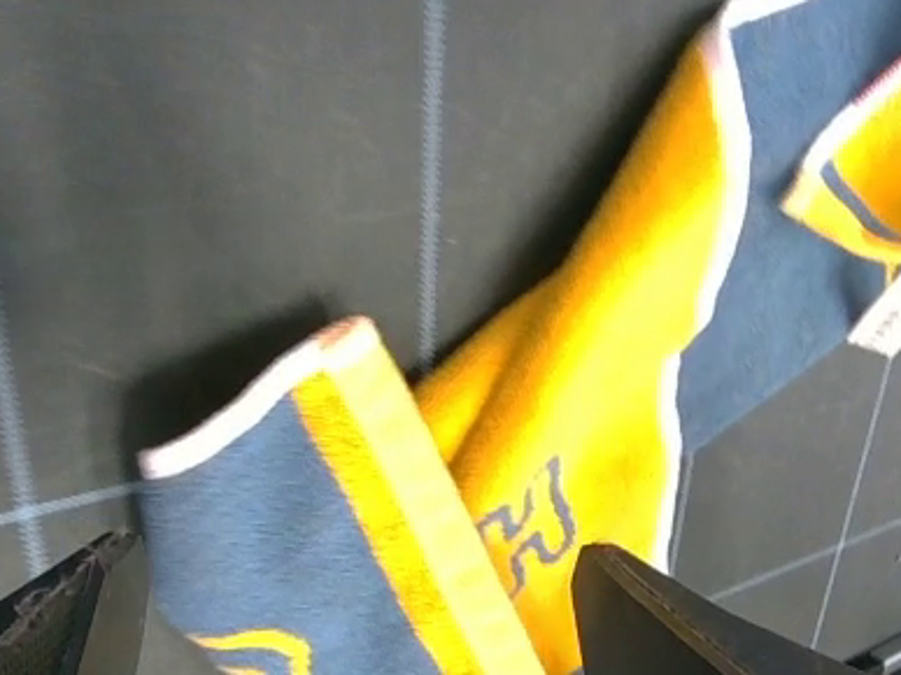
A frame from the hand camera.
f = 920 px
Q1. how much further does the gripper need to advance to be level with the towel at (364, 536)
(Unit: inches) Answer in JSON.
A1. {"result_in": 1.8}

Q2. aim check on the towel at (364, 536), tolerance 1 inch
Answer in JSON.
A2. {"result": false}

